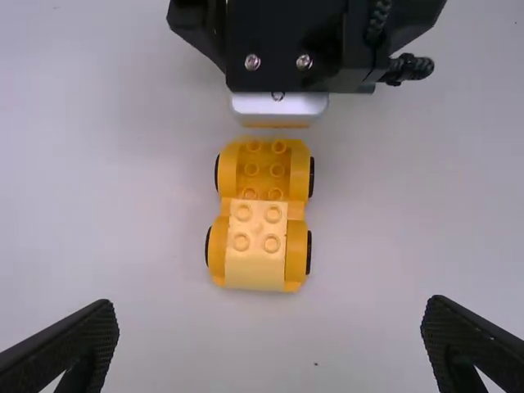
What's the approach-axis offset to the pale yellow block at (255, 246) from the fingertips (cm)? Return JSON.

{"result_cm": 7.0}

sideways move needed to align with the pale yellow block at (255, 246) (cm)? Return JSON. Positive means left.

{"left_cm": 0.7}

